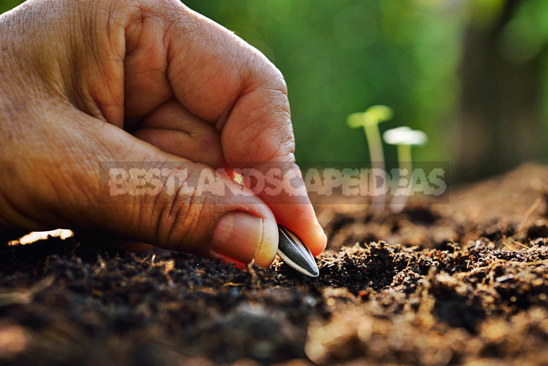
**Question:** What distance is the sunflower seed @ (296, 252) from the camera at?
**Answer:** Roughly 97 millimetres from the viewpoint.

